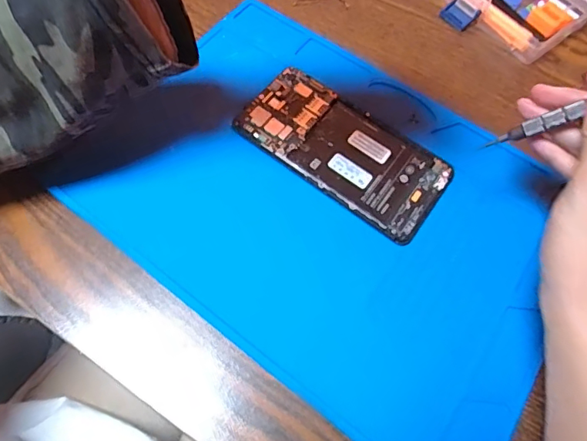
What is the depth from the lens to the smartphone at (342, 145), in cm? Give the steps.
Edge pixels: (258, 93), (431, 211)
Physical size across the view ≈ 14.9 cm
Size in the image = √((431 − 258)² + (211 − 93)²) = 209 px
Focal length ≈ 500 px
Depth = focal length × physical size ÷ size in the image = 500 × 14.9 ÷ 209 = 35.6 cm
